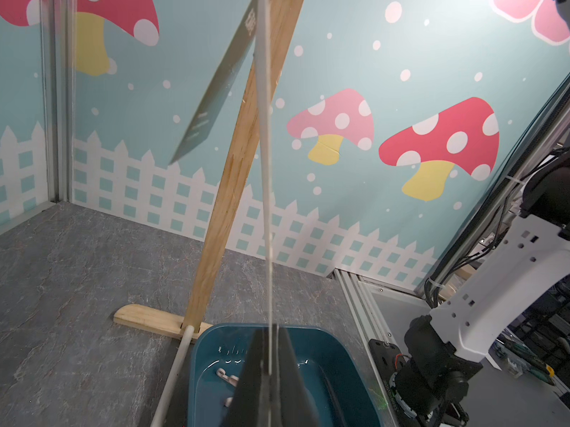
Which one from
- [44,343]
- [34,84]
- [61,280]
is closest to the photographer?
[44,343]

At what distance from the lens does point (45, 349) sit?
284mm

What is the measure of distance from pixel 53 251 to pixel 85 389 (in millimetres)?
254

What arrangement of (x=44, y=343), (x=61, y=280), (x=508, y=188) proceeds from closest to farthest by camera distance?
(x=44, y=343) < (x=61, y=280) < (x=508, y=188)

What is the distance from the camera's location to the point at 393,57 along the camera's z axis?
1.596ft

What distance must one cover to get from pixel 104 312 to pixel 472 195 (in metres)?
0.827

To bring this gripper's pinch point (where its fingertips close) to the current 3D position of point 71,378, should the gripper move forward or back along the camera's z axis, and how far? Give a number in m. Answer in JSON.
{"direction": "forward", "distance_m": 0.177}

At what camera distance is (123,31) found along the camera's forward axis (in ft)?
1.391

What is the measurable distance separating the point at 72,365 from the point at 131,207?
0.373 m

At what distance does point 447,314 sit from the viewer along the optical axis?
14.55 inches

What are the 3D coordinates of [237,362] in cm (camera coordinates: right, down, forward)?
(-7.4, 21.5, 36.9)

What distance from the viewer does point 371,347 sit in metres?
0.503

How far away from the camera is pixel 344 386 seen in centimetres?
37.5

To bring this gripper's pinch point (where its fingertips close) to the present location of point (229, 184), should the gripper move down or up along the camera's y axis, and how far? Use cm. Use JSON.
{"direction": "up", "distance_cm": 7.8}

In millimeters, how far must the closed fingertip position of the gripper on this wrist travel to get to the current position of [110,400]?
311

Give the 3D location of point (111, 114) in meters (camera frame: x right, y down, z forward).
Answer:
(-0.376, -0.201, 0.483)

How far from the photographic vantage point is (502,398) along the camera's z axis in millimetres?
530

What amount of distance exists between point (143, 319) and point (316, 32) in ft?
1.848

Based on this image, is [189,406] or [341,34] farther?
[341,34]

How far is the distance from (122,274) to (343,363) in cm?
40.6

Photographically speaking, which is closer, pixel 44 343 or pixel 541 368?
pixel 44 343

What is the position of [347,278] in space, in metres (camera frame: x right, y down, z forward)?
(0.173, 0.169, 0.692)

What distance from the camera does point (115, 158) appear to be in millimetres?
523

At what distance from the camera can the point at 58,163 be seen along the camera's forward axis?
1.610ft

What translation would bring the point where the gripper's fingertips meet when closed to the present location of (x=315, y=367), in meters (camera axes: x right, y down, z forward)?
(0.056, 0.194, 0.316)

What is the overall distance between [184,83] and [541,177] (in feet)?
1.938

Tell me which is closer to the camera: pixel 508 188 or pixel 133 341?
pixel 133 341
